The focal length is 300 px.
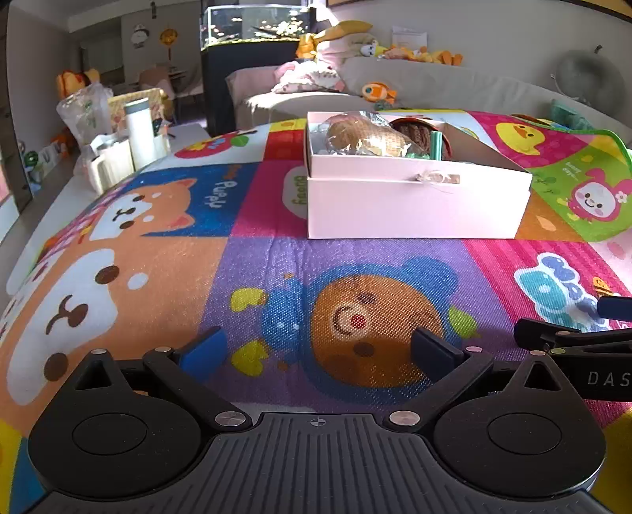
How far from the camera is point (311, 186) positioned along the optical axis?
7.98 inches

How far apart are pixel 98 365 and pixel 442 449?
0.099m

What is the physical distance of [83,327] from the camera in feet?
0.475

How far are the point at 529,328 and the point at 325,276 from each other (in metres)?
0.134

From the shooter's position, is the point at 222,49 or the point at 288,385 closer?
the point at 288,385

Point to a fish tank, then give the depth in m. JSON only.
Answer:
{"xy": [257, 23], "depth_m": 1.825}

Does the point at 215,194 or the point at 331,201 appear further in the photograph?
the point at 215,194

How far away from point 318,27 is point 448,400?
2.767 meters

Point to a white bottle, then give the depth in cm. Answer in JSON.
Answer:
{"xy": [139, 132], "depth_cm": 55.7}

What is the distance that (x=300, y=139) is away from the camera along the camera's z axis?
0.418 metres

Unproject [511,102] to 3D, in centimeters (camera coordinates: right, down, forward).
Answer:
(77.4, -63.0, 86.7)

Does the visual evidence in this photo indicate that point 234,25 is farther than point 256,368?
Yes

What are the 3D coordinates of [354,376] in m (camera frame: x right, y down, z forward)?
(0.018, 0.057, 0.138)

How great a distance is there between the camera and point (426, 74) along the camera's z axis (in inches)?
46.85

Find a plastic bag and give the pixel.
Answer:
(82,110)

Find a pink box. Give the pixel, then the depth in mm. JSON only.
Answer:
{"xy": [415, 206], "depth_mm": 215}

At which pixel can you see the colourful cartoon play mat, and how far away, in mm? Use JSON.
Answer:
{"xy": [252, 260], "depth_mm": 209}

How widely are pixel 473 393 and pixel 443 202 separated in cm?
17.2

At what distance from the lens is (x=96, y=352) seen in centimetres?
7.6

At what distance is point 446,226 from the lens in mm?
227

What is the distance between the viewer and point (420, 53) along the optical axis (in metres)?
1.293

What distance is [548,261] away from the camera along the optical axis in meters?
0.212
